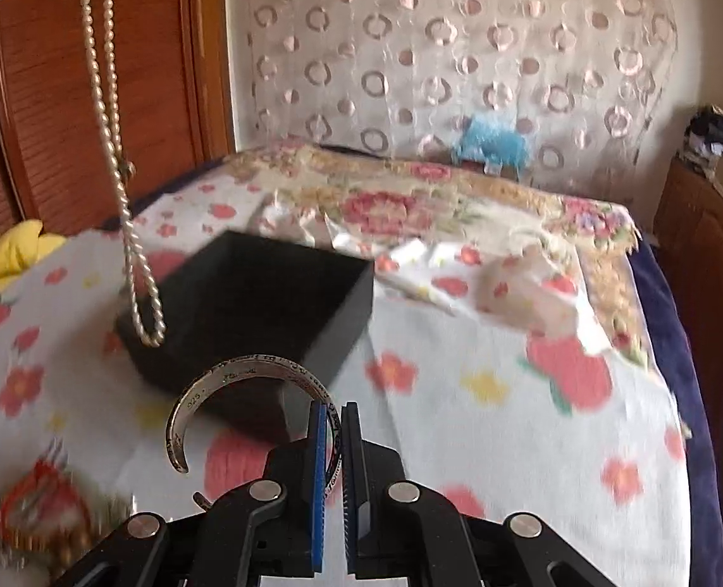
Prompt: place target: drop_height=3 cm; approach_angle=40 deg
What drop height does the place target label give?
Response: The drop height given is 3 cm.

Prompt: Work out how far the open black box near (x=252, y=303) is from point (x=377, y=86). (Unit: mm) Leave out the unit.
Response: 1882

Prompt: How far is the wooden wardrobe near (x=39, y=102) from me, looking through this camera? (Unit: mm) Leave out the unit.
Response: 611

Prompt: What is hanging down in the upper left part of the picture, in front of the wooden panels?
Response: A string of beads

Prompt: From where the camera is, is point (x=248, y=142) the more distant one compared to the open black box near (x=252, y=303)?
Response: Yes

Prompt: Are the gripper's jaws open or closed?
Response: Nearly closed

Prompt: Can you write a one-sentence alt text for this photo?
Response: A robot gripper holds a metal cuff bracelet in front of a black box on a bed with a flowery cover.

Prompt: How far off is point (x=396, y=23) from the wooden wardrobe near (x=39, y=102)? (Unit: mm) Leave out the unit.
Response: 1624

